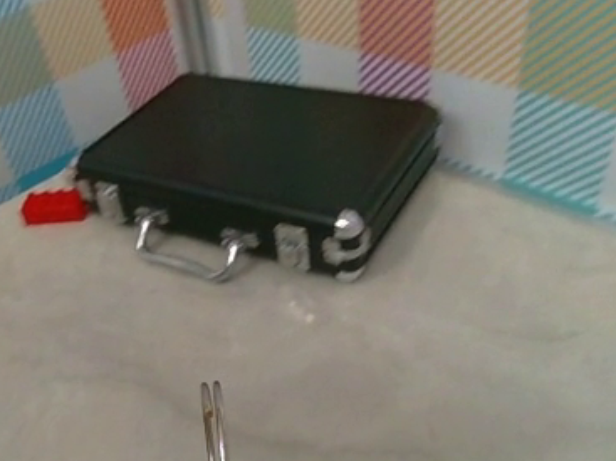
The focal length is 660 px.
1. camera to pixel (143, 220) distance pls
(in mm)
592 millimetres.
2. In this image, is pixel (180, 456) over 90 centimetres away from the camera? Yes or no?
No.
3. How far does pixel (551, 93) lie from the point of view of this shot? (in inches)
23.5 inches.
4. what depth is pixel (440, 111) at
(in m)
0.681 metres.
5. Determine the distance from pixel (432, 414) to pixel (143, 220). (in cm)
30.8 centimetres.
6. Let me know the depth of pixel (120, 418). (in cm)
44.5 centimetres.
